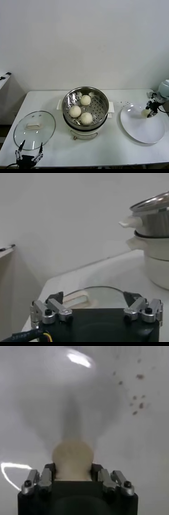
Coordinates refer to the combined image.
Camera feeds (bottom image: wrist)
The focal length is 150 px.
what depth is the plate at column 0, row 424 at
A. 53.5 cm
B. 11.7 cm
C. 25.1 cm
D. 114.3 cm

C. 25.1 cm

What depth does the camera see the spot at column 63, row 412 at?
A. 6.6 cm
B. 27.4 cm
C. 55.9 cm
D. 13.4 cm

B. 27.4 cm

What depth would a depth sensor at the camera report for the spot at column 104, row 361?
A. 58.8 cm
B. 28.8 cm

B. 28.8 cm

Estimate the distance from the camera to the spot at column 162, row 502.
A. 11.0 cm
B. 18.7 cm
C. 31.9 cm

C. 31.9 cm

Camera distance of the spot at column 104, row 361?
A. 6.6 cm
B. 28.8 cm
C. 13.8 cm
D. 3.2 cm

B. 28.8 cm

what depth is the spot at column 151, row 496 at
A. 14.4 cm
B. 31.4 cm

B. 31.4 cm

